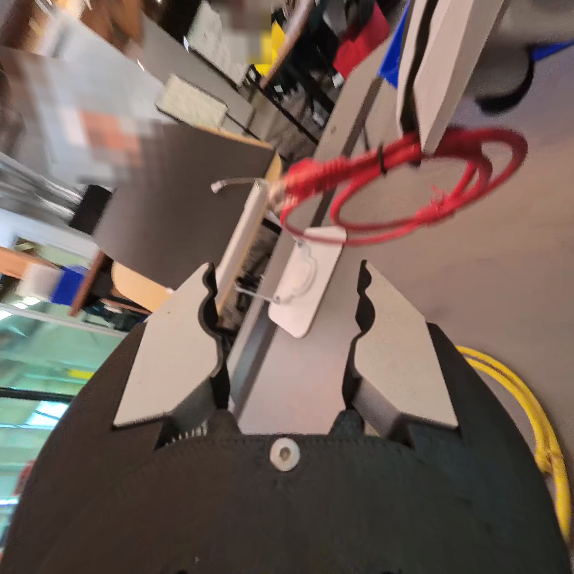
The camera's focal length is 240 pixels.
1. Distance of the surface at <527, 220> from the lens?
(1) 0.229 m
(2) 1.545 m
(3) 0.433 m
(4) 0.817 m
1
2. So how far away from us is the surface at <198, 386> in this picture?
(1) 0.066 m
(2) 0.231 m
(3) 0.123 m
(4) 0.035 m
1
3. How far does the surface at <360, 50> lie from the point of view of this shot?
(1) 3.786 m
(2) 2.005 m
2
4. What's the depth of the surface at <504, 382> in this frame?
(1) 0.409 m
(2) 0.279 m
(3) 0.191 m
3
5. In terms of distance to the camera, which is greater: the surface at <346, 58> or the surface at <313, 289>?
(1) the surface at <346, 58>
(2) the surface at <313, 289>
1
6. camera to the surface at <463, 410> distance pls
(1) 0.017 m
(2) 0.009 m
(3) 0.061 m
(4) 0.032 m
3
